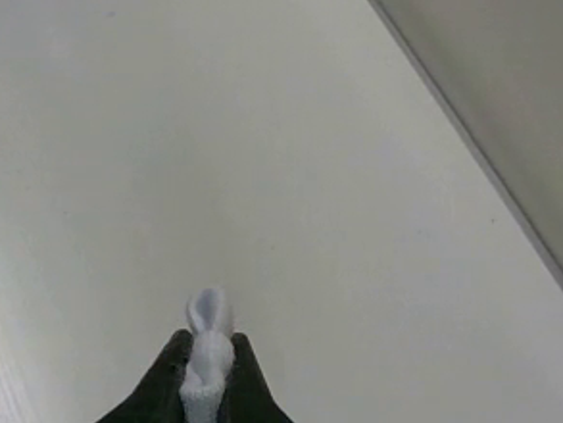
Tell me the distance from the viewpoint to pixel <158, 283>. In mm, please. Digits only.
604

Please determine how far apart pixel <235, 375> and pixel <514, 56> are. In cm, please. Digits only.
68.4

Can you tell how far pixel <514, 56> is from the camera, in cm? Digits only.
73.7

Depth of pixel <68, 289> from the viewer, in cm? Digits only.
57.6

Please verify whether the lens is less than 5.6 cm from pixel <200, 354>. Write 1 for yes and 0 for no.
0

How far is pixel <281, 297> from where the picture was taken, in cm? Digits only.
63.5

